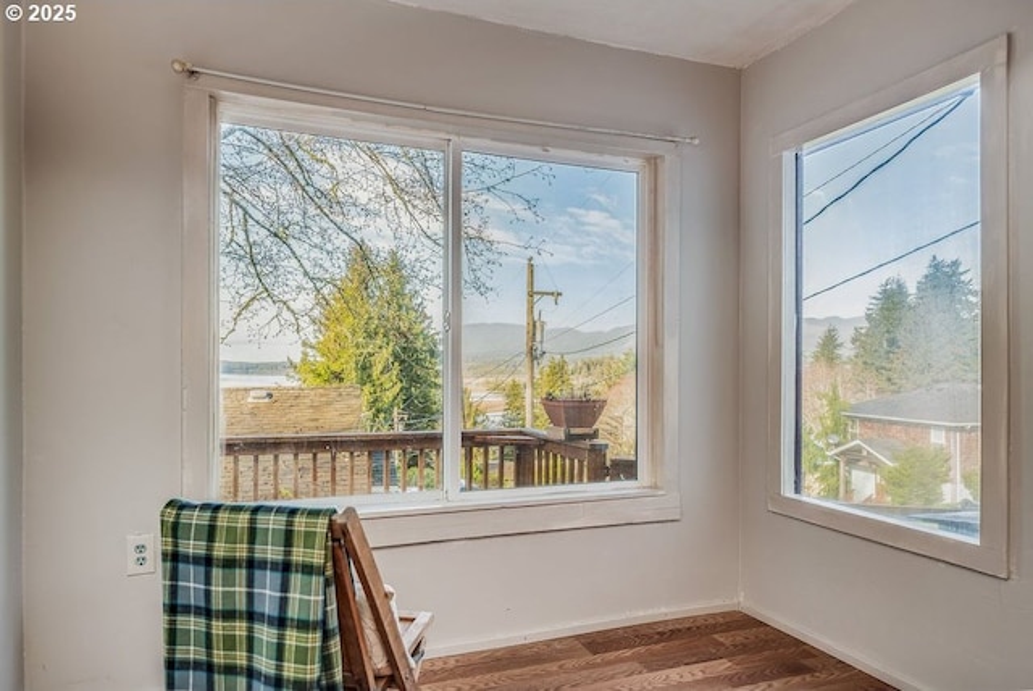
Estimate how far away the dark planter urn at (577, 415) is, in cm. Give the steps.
Endpoints: (541, 402), (606, 404)
True span ≈ 27.7 cm
Span in pixels = √((606 - 541)² + (404 - 402)²) = 65 px
Focal length ≈ 660 px
Distance from the camera = focal length · true span / span in pixels = 660 · 27.7 / 65 = 281.3 cm
